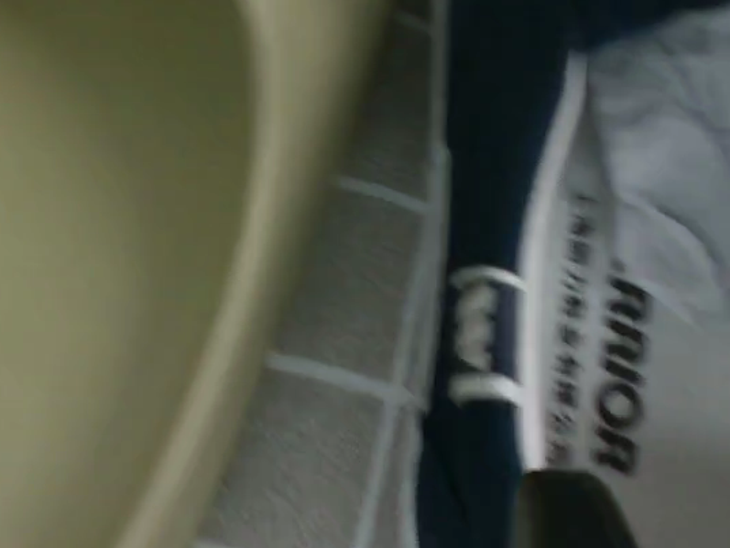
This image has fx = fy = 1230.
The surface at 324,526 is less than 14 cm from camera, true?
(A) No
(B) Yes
(A)
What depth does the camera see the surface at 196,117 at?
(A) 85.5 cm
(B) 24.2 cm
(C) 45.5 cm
(B)
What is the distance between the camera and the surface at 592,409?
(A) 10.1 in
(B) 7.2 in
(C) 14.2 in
(A)
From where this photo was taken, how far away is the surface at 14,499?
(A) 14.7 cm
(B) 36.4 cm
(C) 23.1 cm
(C)
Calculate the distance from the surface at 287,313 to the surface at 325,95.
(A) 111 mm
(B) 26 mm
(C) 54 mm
(C)
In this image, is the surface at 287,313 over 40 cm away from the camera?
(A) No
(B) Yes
(A)
